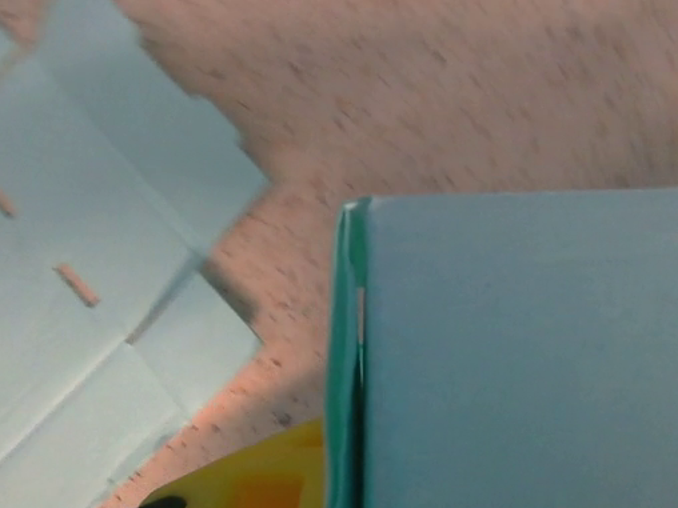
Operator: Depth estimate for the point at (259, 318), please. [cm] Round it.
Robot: 19cm
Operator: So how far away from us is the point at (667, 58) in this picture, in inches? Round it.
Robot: 6in
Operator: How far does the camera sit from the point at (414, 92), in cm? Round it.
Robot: 18cm
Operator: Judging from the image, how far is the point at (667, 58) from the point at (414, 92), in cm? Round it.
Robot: 8cm
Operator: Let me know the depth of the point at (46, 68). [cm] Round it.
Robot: 19cm
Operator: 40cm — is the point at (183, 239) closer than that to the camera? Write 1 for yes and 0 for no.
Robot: 1
